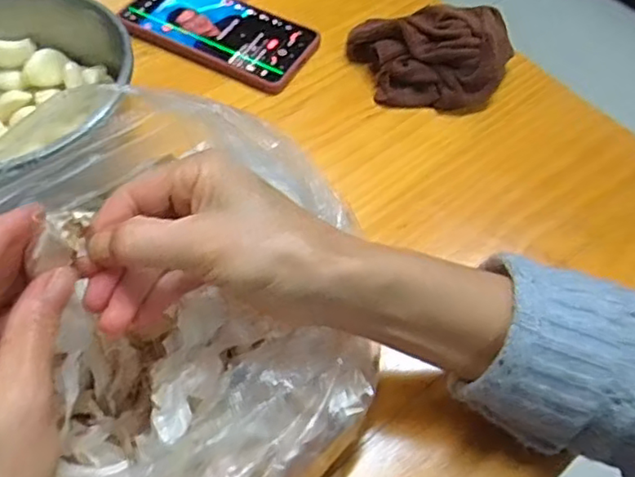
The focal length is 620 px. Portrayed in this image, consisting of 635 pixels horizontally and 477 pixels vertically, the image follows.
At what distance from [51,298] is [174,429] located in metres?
0.083

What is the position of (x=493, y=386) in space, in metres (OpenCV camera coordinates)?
(0.082, 0.068, 0.297)

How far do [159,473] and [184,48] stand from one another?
321 millimetres

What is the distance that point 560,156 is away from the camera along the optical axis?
454 millimetres

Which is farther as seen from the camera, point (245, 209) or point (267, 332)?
point (267, 332)

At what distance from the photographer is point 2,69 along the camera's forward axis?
1.400 feet

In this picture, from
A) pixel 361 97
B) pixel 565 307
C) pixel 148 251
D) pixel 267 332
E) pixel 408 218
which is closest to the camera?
pixel 148 251

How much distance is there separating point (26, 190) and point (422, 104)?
0.291m

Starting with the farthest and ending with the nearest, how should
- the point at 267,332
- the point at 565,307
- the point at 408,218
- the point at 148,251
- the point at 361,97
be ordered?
the point at 361,97
the point at 408,218
the point at 267,332
the point at 565,307
the point at 148,251

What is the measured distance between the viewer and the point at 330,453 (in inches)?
12.08

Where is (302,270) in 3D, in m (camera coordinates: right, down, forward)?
(-0.006, 0.013, 0.267)

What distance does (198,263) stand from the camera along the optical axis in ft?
0.863

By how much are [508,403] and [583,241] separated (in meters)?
0.164

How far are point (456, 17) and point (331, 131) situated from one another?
0.134 m

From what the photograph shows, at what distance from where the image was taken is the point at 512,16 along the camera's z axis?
2187 mm

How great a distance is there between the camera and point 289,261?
265mm

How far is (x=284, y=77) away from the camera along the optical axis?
0.481 m

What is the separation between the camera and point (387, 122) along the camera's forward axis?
471mm

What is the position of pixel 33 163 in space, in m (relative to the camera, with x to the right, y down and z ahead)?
(-0.147, -0.040, 0.327)

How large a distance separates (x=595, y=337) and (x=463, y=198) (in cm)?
16.8

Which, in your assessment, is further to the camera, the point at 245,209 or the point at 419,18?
the point at 419,18

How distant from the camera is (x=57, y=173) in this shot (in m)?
0.334

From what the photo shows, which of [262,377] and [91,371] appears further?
[91,371]
